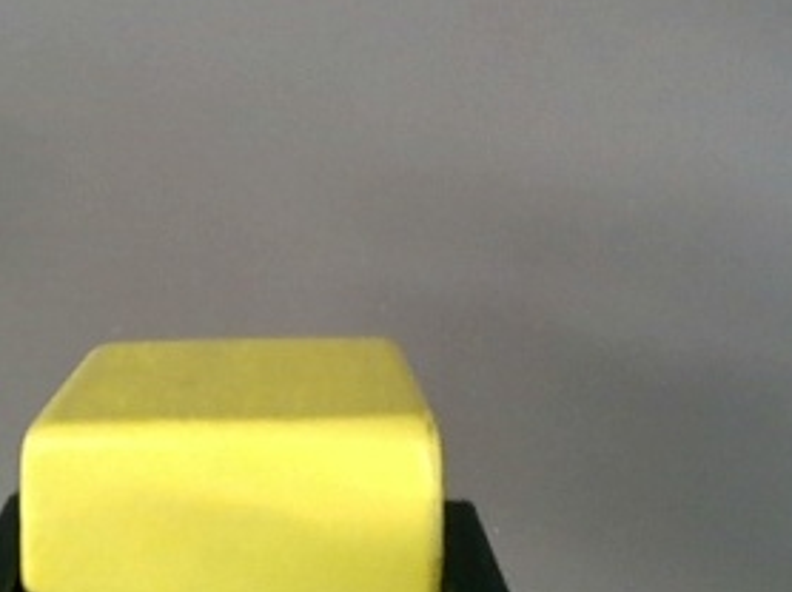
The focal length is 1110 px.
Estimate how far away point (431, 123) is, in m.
0.39
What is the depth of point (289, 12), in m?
0.38
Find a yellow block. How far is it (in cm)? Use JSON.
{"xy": [232, 502], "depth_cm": 13.2}
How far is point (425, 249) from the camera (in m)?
0.40
